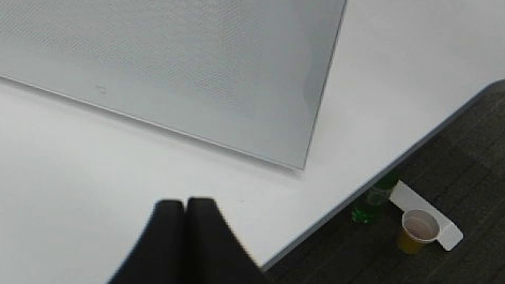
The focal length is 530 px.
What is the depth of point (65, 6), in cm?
36.9
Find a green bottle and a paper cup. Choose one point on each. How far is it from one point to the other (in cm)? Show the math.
Green bottle: at (367, 208), depth ≈ 118.2 cm
Paper cup: at (418, 224), depth ≈ 115.9 cm
Difference across the image ≈ 10.7 cm
Depth difference = 118.2 - 115.9 = 2.3 cm
Straight-line distance = sqrt(difference across the image^2 + depth difference^2) = sqrt(10.7^2 + 2.3^2) = 10.9 cm
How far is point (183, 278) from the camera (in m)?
0.098
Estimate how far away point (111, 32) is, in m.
0.369
